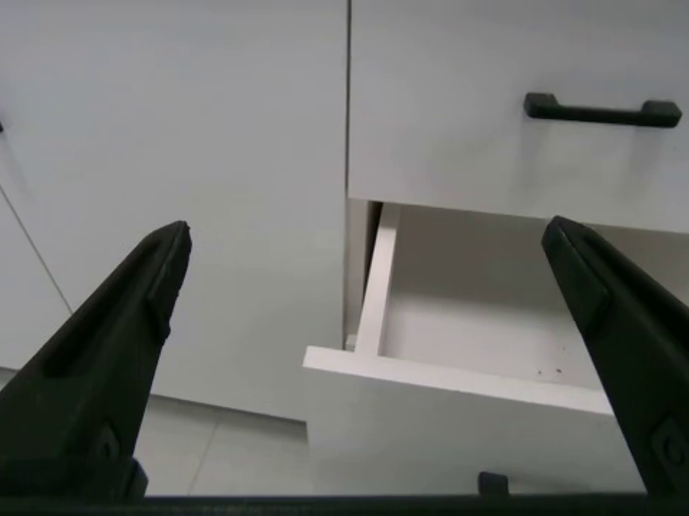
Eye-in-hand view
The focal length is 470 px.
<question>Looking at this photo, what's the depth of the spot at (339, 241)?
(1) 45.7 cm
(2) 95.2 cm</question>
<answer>1</answer>
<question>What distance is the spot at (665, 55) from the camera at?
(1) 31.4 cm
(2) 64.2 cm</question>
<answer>1</answer>
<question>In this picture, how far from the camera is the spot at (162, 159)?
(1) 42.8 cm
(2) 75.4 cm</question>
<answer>1</answer>
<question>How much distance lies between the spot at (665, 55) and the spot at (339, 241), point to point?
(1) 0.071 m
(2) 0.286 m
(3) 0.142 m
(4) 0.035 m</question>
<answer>2</answer>
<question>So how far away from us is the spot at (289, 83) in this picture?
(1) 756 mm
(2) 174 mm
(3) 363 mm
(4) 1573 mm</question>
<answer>3</answer>
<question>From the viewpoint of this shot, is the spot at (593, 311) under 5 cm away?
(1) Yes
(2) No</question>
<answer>2</answer>
